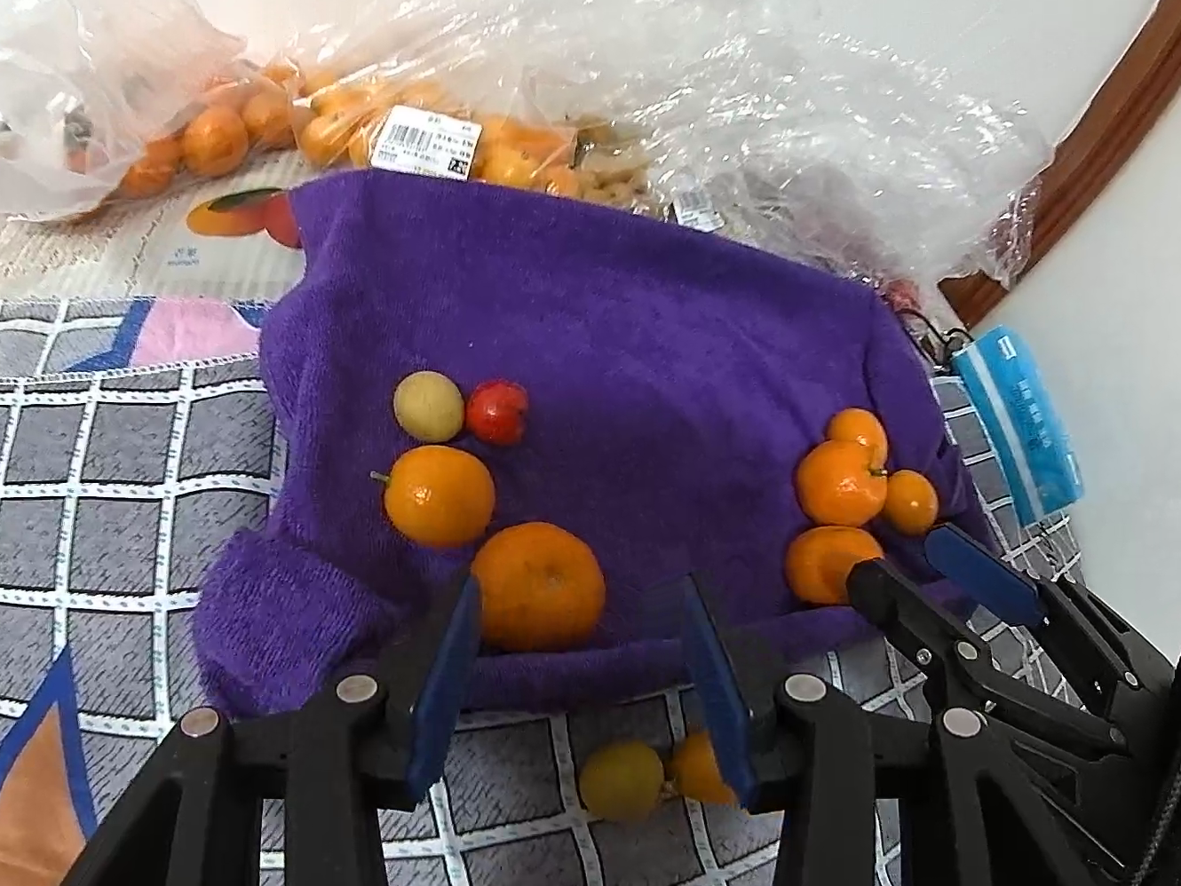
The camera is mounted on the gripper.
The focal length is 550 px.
If the red fruit located at [497, 408] were picked up and set down at the purple towel located at [679, 364], it would have traveled across the image to the right.
Pushing the yellow-green fruit located at [621, 781] to the purple towel located at [679, 364] moves it, in depth from the camera, farther
Vertical direction of the yellow-green fruit located at [621, 781] from the red fruit located at [497, 408] in the frame: down
Sliding the purple towel located at [679, 364] over to the yellow-green fruit located at [621, 781] would move it in the image in this vertical direction: down.
